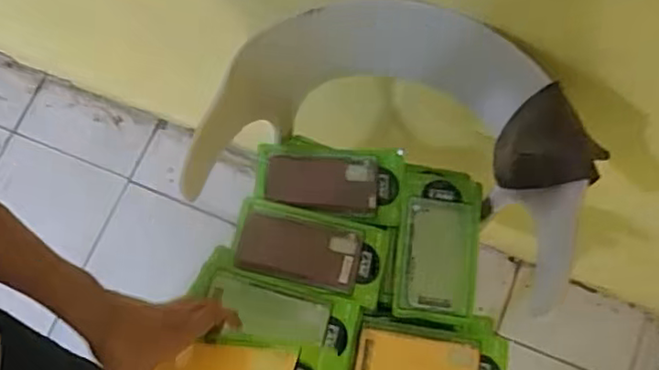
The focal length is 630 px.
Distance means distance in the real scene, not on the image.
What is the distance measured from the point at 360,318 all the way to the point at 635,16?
0.508 meters

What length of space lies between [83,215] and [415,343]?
0.901 meters

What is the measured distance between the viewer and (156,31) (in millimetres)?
1173

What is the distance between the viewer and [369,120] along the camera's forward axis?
3.574 feet

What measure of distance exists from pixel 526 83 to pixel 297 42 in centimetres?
29.3

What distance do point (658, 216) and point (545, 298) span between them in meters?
0.422

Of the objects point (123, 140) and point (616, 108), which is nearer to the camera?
point (616, 108)

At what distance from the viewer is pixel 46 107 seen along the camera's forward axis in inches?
57.65

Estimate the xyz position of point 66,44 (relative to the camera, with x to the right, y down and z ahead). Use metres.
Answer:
(-0.547, -0.288, 1.332)

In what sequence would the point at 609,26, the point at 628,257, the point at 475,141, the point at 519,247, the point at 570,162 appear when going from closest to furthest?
the point at 570,162 → the point at 609,26 → the point at 475,141 → the point at 628,257 → the point at 519,247

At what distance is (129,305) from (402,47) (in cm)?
46.5

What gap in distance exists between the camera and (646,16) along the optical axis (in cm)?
81.2

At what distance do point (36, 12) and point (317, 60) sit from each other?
71.3cm

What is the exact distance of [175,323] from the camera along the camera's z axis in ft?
1.871

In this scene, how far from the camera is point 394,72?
0.860m

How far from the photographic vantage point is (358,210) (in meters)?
0.902

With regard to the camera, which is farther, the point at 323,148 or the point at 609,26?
the point at 323,148

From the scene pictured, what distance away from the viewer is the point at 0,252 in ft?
1.595

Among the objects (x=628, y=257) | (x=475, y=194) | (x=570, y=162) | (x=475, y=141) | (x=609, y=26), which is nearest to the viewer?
(x=570, y=162)

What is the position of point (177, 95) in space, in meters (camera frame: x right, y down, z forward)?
(-0.326, -0.187, 1.363)

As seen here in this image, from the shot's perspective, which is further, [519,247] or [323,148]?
[519,247]

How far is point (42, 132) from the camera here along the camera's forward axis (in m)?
1.453

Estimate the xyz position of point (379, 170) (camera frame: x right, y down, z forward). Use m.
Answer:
(0.071, -0.018, 0.918)
